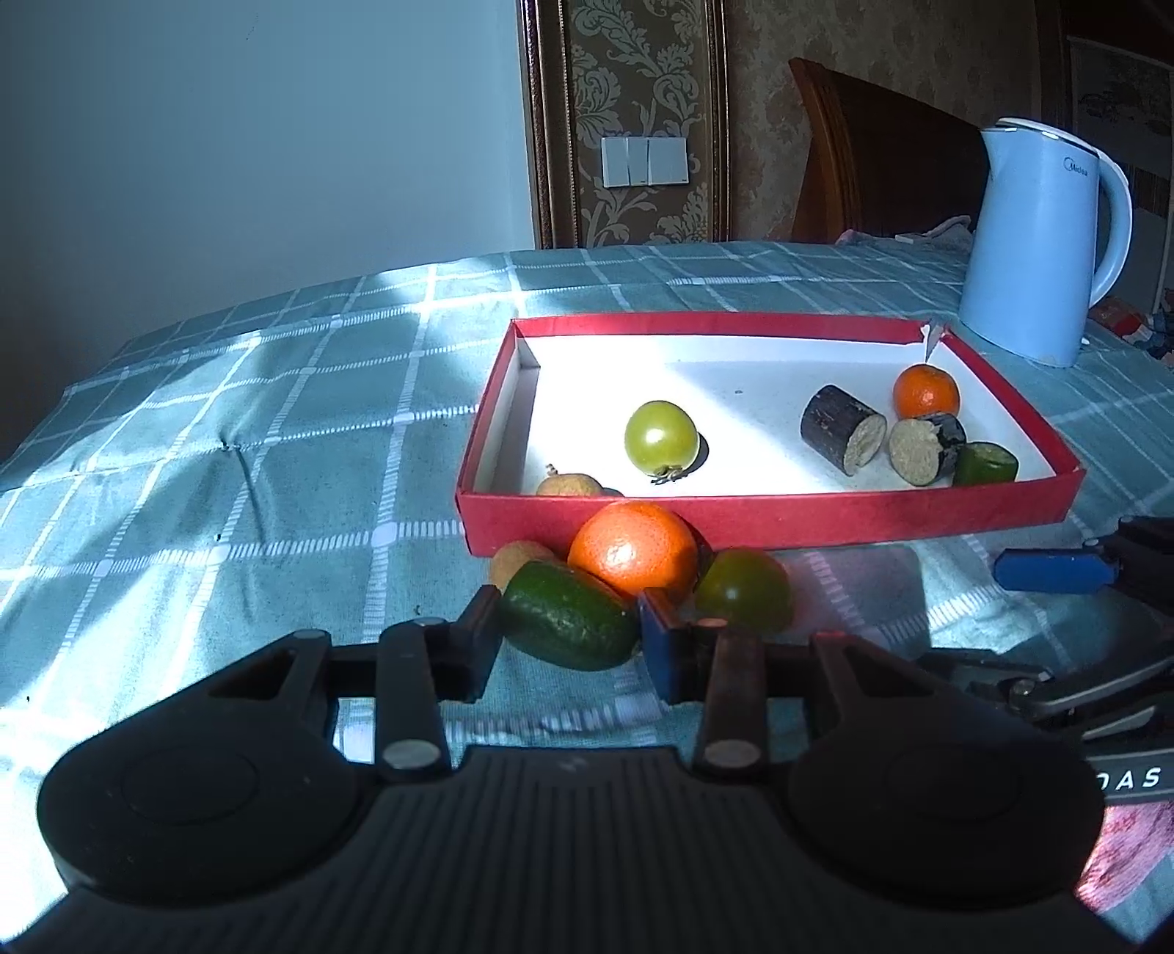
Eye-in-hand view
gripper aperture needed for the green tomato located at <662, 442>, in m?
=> Looks like 0.035 meters.
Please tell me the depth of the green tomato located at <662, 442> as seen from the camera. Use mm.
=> Approximately 241 millimeters.
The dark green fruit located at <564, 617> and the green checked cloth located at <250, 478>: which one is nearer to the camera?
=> The dark green fruit.
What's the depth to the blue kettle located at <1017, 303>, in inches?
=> About 14.6 inches from the camera.
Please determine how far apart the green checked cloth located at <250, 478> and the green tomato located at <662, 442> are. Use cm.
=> Somewhere around 23.1 centimeters.
